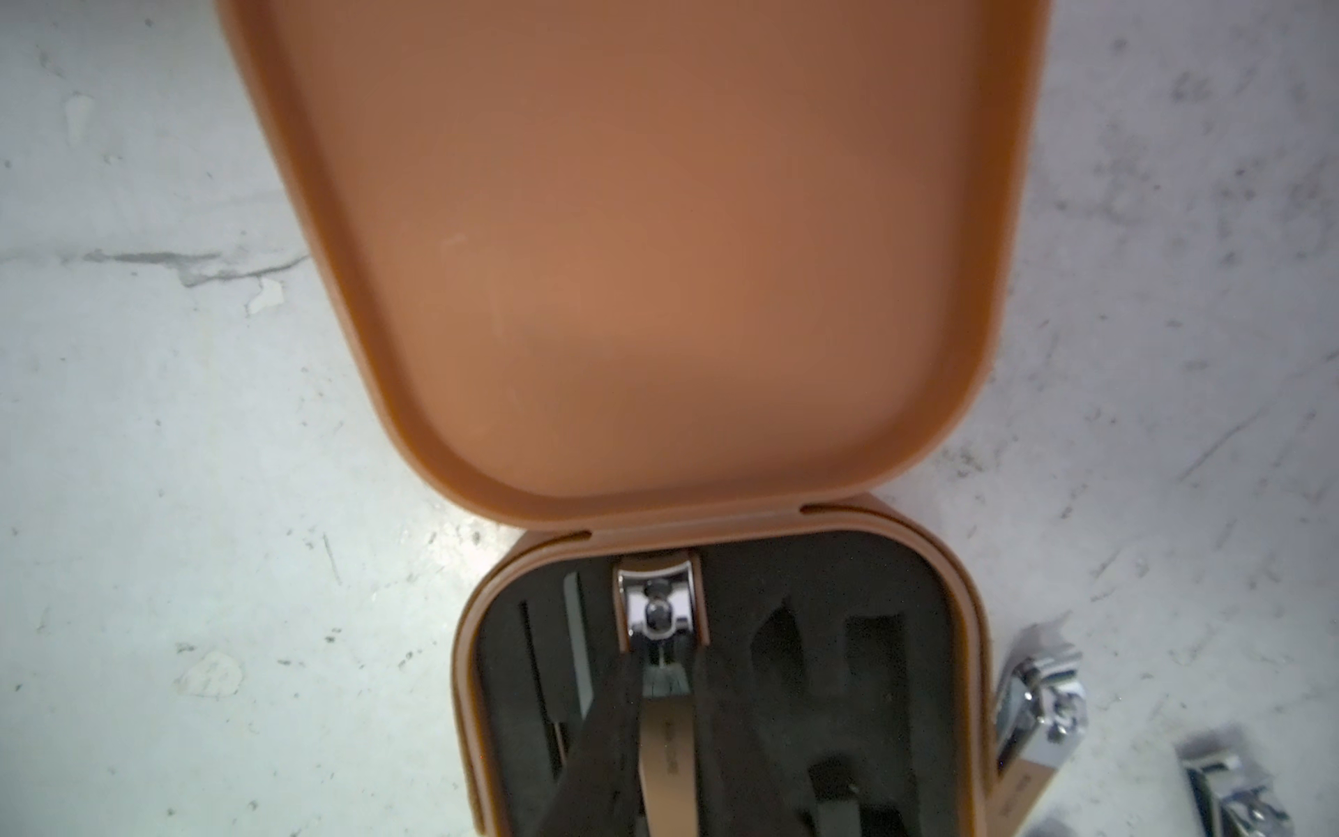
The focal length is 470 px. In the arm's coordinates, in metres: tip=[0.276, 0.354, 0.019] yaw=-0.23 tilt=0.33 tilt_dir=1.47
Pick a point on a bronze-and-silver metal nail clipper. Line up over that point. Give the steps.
Bronze-and-silver metal nail clipper: pixel (660, 616)
Going straight down, the gripper lands at: (664, 678)
Gap right in the picture ≈ -0.001 m
Gap up in the picture ≈ 0.017 m
Picture right, in the arm's axes = (cos(yaw), sin(yaw)) = (cos(-0.23), sin(-0.23)) = (0.974, -0.228)
Picture up, in the arm's axes = (-sin(yaw), cos(yaw)) = (0.228, 0.974)
Move = gap right × picture right + gap up × picture up = -0.001 × (0.974, -0.228) + 0.017 × (0.228, 0.974) = (0.003, 0.017) m
Goal = tip + move = (0.276, 0.354) + (0.003, 0.017) = (0.279, 0.371) m
Distance to move = √(0.003² + 0.017²) = 0.017 m
Lined up before the move (within 0.02 m)? 0.017 < 0.02, so yes
